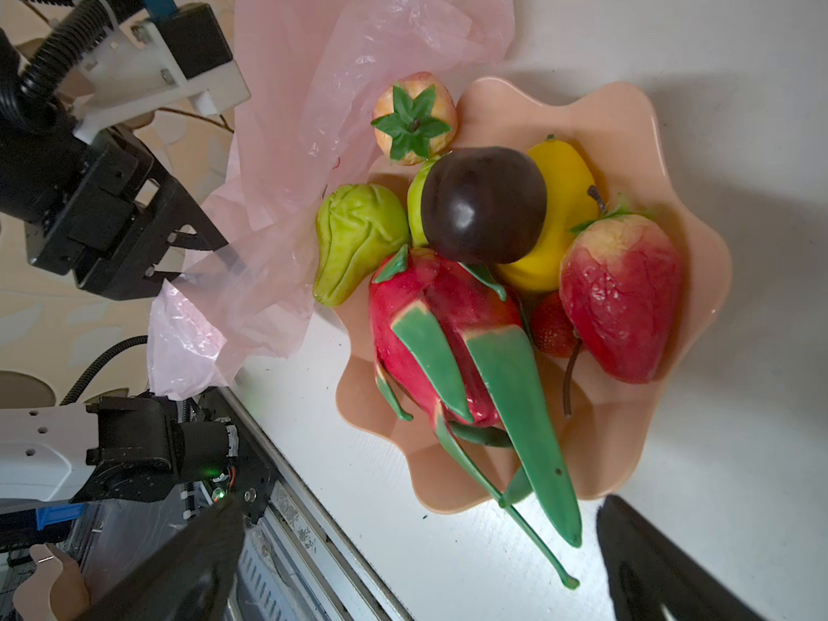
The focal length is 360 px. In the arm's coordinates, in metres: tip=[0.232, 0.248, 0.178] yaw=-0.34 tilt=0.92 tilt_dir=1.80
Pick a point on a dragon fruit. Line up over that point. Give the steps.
Dragon fruit: pixel (427, 310)
Where the gripper would land: (519, 474)
Error right in the image ≈ -0.036 m
Error up in the image ≈ 0.073 m
Image right, in the arm's axes = (cos(yaw), sin(yaw)) = (cos(-0.34), sin(-0.34)) = (0.943, -0.333)
Image up, in the arm's axes = (-sin(yaw), cos(yaw)) = (0.333, 0.943)
Move = error right * image right + error up * image up = -0.036 * (0.943, -0.333) + 0.073 * (0.333, 0.943) = (-0.010, 0.081) m
Goal = tip + move = (0.232, 0.248) + (-0.010, 0.081) = (0.222, 0.329) m
Length of the move = sqrt((-0.010)^2 + 0.081^2) = 0.082 m
Lined up already (within 0.02 m)? 0.082 >= 0.02, so no
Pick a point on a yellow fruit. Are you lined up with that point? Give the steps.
Yellow fruit: pixel (560, 182)
Where the gripper would land: (519, 474)
Error right in the image ≈ 0.028 m
Error up in the image ≈ 0.136 m
Image right, in the arm's axes = (cos(yaw), sin(yaw)) = (cos(-0.34), sin(-0.34)) = (0.943, -0.333)
Image up, in the arm's axes = (-sin(yaw), cos(yaw)) = (0.333, 0.943)
Move = error right * image right + error up * image up = 0.028 * (0.943, -0.333) + 0.136 * (0.333, 0.943) = (0.072, 0.119) m
Goal = tip + move = (0.232, 0.248) + (0.072, 0.119) = (0.304, 0.367) m
Length of the move = sqrt(0.072^2 + 0.119^2) = 0.139 m
Lined up (within 0.02 m)? 0.139 >= 0.02, so no
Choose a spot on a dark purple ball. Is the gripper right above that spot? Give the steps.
Dark purple ball: pixel (483, 204)
Where the gripper would land: (519, 474)
Error right in the image ≈ 0.002 m
Error up in the image ≈ 0.112 m
Image right, in the arm's axes = (cos(yaw), sin(yaw)) = (cos(-0.34), sin(-0.34)) = (0.943, -0.333)
Image up, in the arm's axes = (-sin(yaw), cos(yaw)) = (0.333, 0.943)
Move = error right * image right + error up * image up = 0.002 * (0.943, -0.333) + 0.112 * (0.333, 0.943) = (0.039, 0.105) m
Goal = tip + move = (0.232, 0.248) + (0.039, 0.105) = (0.271, 0.353) m
Length of the move = sqrt(0.039^2 + 0.105^2) = 0.112 m
Lined up (within 0.02 m)? 0.112 >= 0.02, so no
